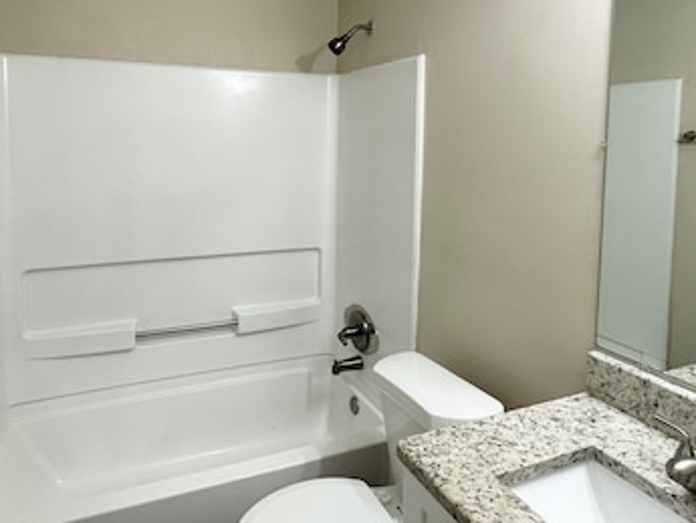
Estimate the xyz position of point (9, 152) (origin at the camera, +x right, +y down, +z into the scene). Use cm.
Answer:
(-133, -43, 187)

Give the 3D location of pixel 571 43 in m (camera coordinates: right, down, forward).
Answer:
(0.57, -0.57, 1.29)

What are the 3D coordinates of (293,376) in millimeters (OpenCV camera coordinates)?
(-277, 519, 2576)

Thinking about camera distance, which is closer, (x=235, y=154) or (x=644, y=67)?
(x=644, y=67)

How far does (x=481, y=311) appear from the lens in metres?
1.69

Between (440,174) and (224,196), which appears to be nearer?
(440,174)

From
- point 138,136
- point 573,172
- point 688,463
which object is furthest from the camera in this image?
point 138,136

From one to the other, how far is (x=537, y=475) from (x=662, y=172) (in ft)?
2.29

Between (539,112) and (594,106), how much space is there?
0.52 feet

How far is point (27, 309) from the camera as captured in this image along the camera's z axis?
204 cm

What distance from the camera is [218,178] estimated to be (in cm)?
225

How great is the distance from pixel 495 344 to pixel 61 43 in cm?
194

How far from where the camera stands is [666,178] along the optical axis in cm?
119

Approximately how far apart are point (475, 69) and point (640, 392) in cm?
97

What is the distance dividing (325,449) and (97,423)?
976 millimetres

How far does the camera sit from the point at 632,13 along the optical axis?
1151mm

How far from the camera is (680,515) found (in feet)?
3.31

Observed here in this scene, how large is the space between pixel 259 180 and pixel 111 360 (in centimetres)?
99

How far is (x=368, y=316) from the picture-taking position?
2.31m

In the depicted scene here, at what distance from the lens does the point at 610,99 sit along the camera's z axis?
123cm

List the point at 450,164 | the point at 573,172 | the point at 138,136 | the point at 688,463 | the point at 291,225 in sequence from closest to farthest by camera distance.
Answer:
1. the point at 688,463
2. the point at 573,172
3. the point at 450,164
4. the point at 138,136
5. the point at 291,225

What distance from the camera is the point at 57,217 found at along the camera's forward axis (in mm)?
1997
